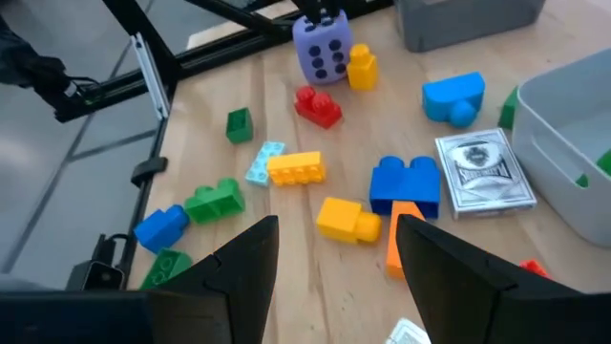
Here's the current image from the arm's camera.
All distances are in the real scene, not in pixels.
How far would I have to move to get from the spot at pixel (142, 123) to the spot at pixel (122, 191) in a straight line? Reply in plain English.
Answer: A string stretched from the spot at pixel (142, 123) to the spot at pixel (122, 191) would measure 0.60m.
From the spot at pixel (230, 58), how far is the spot at pixel (205, 214)? Reply in plain English.
Answer: The spot at pixel (205, 214) lies at a distance from the spot at pixel (230, 58) of about 0.36m.
Estimate depth: the spot at pixel (205, 214). Reply in plain English.
Answer: Looking through the camera, the spot at pixel (205, 214) is about 0.37m away.
How far is the spot at pixel (369, 120) from me, looking through this camera? Reply in plain English.
Answer: In this image, the depth of the spot at pixel (369, 120) is roughly 0.40m.
